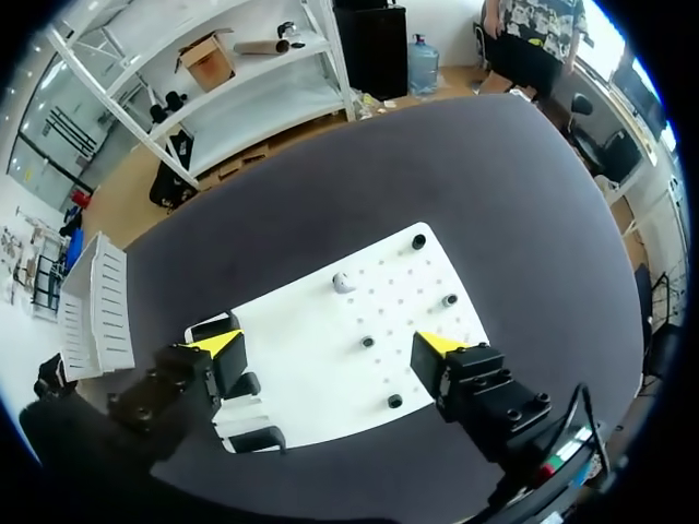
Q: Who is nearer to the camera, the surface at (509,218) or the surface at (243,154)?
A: The surface at (509,218).
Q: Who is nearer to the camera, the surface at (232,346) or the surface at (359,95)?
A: The surface at (232,346).
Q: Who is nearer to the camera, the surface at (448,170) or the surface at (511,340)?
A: The surface at (511,340).
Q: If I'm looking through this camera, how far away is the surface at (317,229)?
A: Approx. 241 mm.
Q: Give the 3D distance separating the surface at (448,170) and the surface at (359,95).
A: Approx. 1300 mm.
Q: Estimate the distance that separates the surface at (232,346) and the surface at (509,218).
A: Approx. 280 mm.
